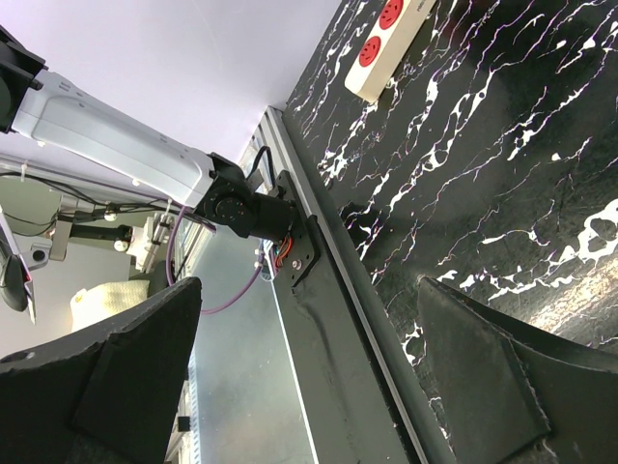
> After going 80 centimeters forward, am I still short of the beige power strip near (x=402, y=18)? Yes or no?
no
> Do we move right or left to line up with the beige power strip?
right
